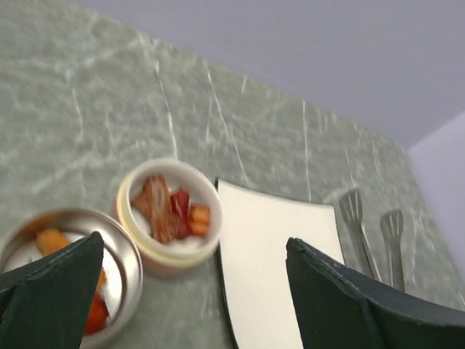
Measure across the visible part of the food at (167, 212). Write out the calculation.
Real span: about 7.9 cm
Edges: (140, 192), (199, 236)
Apparent span = sqrt((199 - 140)^2 + (236 - 192)^2) = 74 px
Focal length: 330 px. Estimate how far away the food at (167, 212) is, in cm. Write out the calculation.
Depth = focal length * real span / apparent span = 330 * 7.9 / 74 = 35.2 cm
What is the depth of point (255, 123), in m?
0.577
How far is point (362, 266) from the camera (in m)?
0.528
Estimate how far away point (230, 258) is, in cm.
38.8
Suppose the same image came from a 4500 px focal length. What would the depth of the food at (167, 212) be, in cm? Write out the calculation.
Depth = focal length * real span / apparent span = 4500 * 7.9 / 74 = 480.4 cm
